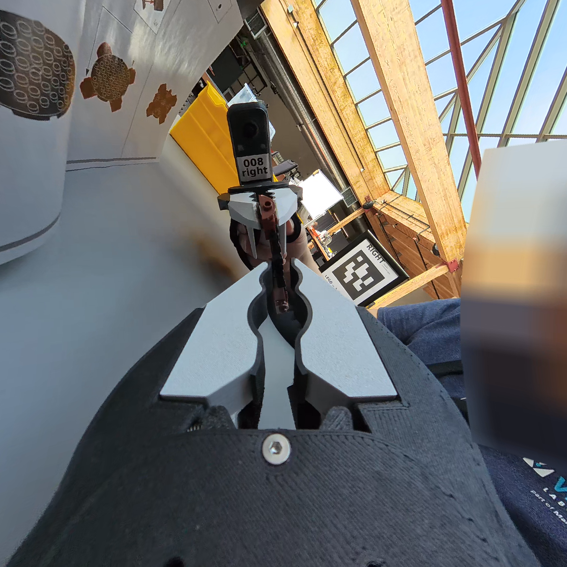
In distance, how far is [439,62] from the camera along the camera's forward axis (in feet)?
14.055

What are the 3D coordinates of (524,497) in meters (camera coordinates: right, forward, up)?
(0.236, 0.233, -0.210)

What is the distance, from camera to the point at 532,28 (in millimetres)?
3642

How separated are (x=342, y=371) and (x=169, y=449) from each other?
0.154 feet

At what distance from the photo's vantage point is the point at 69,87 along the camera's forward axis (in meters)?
0.096

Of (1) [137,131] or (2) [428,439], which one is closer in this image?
(2) [428,439]

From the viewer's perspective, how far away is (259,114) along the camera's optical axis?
255 mm

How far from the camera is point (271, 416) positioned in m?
0.206

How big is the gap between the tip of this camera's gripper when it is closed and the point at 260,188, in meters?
0.146

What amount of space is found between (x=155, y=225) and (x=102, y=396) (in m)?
0.156

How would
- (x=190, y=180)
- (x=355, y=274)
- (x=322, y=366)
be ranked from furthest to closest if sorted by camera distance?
(x=355, y=274), (x=190, y=180), (x=322, y=366)

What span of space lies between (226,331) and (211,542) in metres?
0.053

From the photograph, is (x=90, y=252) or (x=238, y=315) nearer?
(x=238, y=315)

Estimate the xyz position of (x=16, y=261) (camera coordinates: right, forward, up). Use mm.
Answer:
(-120, 107, 10)

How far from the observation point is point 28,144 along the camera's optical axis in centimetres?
8.7

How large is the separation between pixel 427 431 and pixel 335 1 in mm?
7578

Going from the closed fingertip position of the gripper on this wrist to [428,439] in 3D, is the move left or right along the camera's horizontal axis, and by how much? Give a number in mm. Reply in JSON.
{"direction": "right", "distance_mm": 34}

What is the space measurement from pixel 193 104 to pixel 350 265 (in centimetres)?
76.9

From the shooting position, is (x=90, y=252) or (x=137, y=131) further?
(x=137, y=131)

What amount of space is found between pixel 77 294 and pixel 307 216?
4092 mm

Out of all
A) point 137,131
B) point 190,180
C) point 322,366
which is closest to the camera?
point 322,366

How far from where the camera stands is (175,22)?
0.182 meters

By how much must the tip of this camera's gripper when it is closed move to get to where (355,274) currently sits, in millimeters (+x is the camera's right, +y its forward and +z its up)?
(297, 824, 21)

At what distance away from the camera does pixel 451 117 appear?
4.959 meters

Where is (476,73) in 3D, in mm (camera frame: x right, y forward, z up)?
(3623, 4459, 3938)

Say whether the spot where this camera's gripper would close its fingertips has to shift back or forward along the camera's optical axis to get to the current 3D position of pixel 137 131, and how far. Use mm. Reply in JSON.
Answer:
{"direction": "forward", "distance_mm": 68}

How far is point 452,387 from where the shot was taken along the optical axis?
1.046 ft
